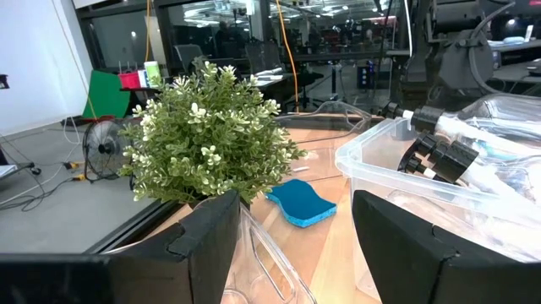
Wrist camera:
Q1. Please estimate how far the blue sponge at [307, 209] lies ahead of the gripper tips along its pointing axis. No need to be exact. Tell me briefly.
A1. The along-axis distance from the fingertips to the blue sponge at [307, 209] works out to 26cm.

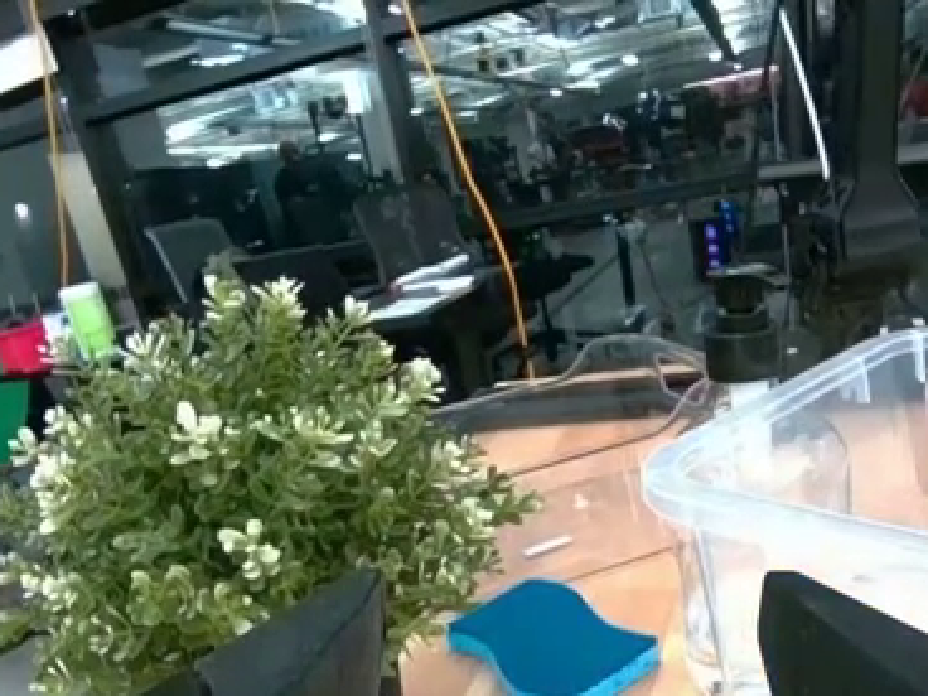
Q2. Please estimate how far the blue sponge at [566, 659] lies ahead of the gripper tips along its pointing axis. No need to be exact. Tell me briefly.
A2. The along-axis distance from the fingertips to the blue sponge at [566, 659] works out to 25cm.

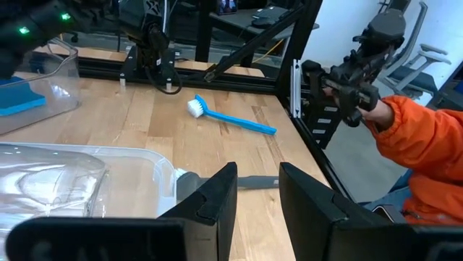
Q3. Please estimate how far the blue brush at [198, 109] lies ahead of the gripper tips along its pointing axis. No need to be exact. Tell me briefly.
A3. The along-axis distance from the fingertips to the blue brush at [198, 109] works out to 41cm.

